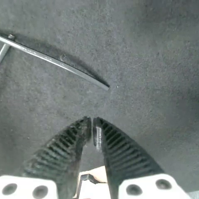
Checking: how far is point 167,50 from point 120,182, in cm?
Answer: Approximately 12.6 cm
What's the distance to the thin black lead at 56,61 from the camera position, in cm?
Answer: Approximately 17.7 cm
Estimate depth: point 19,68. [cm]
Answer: Approximately 18.3 cm
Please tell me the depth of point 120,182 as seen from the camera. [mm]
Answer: Approximately 80 mm
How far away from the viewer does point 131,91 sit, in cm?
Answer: Approximately 18.9 cm
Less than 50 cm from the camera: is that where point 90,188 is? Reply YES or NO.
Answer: YES
